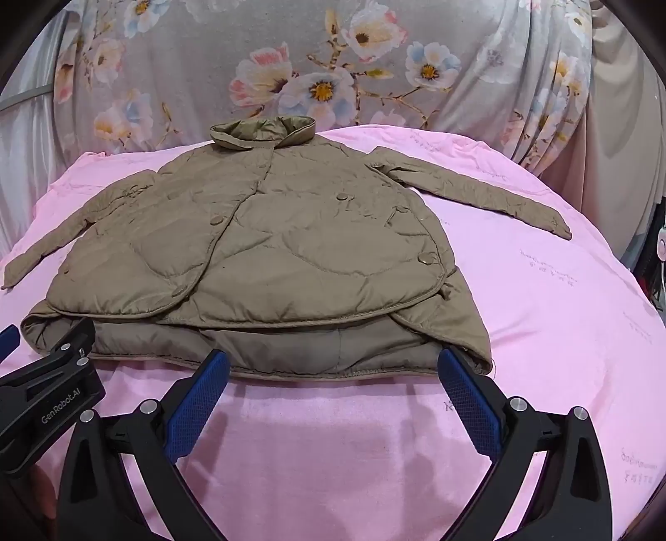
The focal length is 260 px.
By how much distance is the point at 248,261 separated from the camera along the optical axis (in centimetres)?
17.9

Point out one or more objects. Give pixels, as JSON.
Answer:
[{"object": "pink cover", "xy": [562, 312]}]

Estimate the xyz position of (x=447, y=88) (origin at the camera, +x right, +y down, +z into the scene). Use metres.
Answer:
(0.328, -0.561, 0.545)

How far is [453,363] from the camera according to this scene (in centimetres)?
9.6

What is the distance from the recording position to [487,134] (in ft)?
2.032

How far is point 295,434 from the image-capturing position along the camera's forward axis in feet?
0.397

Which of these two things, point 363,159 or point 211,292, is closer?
point 211,292

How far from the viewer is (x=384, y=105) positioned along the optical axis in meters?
0.615

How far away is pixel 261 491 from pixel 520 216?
19.79 inches

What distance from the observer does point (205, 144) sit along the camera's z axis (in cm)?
59.1

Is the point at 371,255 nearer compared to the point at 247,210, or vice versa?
the point at 371,255

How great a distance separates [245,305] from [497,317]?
202mm

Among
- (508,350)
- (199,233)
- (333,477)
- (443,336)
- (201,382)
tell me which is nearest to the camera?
(201,382)

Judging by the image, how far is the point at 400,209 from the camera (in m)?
0.281

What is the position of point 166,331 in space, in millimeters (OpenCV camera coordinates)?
(-105, 32, 133)

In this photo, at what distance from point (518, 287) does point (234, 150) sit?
569 mm

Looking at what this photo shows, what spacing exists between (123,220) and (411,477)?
40.9 centimetres

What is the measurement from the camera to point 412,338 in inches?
5.86
